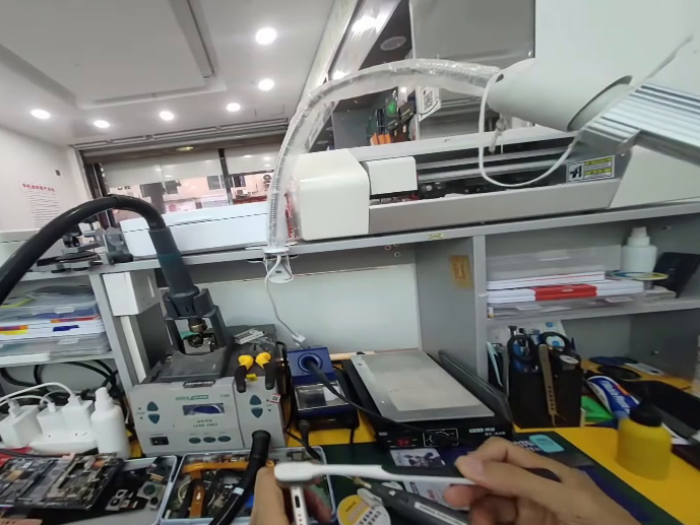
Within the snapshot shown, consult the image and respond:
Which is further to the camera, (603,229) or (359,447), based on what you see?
(603,229)

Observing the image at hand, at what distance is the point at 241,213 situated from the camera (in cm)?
43.2

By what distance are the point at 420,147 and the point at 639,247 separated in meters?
0.413

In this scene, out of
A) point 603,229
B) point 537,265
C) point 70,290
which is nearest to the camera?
point 70,290

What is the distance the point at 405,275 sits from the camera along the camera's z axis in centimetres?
86.1

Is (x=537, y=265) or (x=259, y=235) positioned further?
(x=537, y=265)

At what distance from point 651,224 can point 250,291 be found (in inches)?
26.56

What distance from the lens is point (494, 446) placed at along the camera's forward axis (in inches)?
11.22

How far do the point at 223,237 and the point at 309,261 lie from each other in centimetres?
24.3

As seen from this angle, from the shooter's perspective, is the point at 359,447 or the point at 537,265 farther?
the point at 537,265

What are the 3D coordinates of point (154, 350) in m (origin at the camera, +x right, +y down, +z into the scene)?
(-0.352, 0.215, 0.520)

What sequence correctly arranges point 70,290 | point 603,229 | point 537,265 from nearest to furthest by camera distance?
point 70,290 < point 537,265 < point 603,229

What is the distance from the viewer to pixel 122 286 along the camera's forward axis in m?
0.398

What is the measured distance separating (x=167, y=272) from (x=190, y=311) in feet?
0.264

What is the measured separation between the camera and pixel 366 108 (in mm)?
1912

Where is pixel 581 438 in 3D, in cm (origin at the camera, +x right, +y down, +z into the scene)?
(27.5, 29.3, 50.3)

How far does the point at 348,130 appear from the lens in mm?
2107

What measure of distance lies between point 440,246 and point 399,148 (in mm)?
213

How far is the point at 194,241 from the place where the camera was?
1.344 feet

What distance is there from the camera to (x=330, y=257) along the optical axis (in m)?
0.641

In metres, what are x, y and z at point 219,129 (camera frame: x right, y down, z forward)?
(-1.529, -2.103, 3.616)

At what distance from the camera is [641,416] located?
17.34 inches

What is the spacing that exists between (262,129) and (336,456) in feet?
14.728
